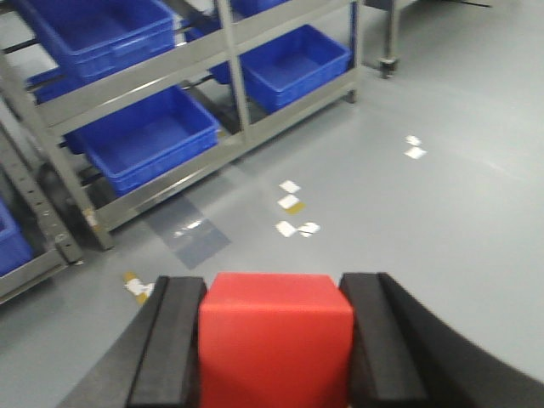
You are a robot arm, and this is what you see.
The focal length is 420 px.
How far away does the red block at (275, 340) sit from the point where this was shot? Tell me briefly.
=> Roughly 0.093 metres from the viewpoint.
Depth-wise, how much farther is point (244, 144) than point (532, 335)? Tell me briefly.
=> by 0.334 metres
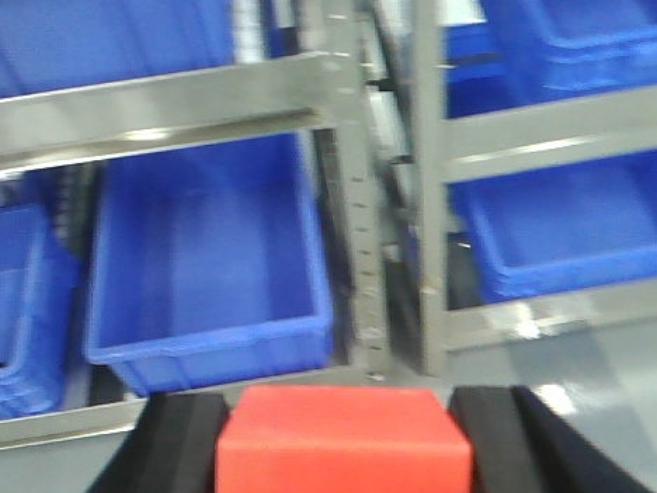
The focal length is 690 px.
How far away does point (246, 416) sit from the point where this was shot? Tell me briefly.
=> Roughly 0.100 metres from the viewpoint.
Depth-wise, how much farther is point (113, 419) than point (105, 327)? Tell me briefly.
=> by 0.176 metres
